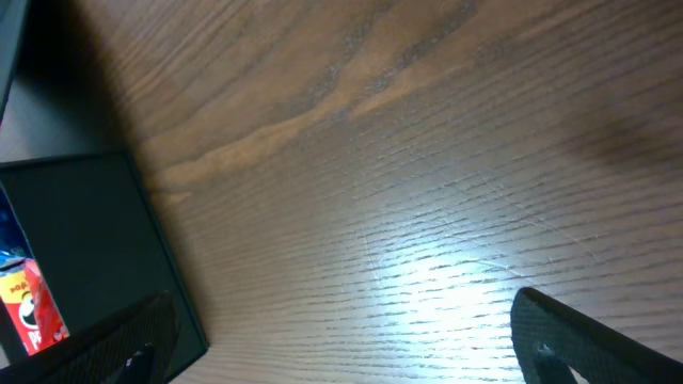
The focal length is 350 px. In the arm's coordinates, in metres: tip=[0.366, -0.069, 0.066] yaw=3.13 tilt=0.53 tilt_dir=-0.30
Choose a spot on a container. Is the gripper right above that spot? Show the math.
Container: pixel (74, 235)
Going straight down, the gripper lands at: (423, 224)
Error right in the image: about -0.225 m
Error up in the image: about -0.036 m
Image right, in the arm's axes = (cos(yaw), sin(yaw)) = (cos(3.13), sin(3.13)) = (-1.000, 0.012)
Image up, in the arm's axes = (-sin(yaw), cos(yaw)) = (-0.012, -1.000)
Move = error right * image right + error up * image up = -0.225 * (-1.000, 0.012) + (-0.036) * (-0.012, -1.000) = (0.225, 0.033) m
New position = tip + move = (0.366, -0.069) + (0.225, 0.033) = (0.591, -0.036) m
Length of the move = sqrt(0.225^2 + 0.033^2) = 0.227 m
Lined up (within 0.02 m)? 0.227 >= 0.02, so no
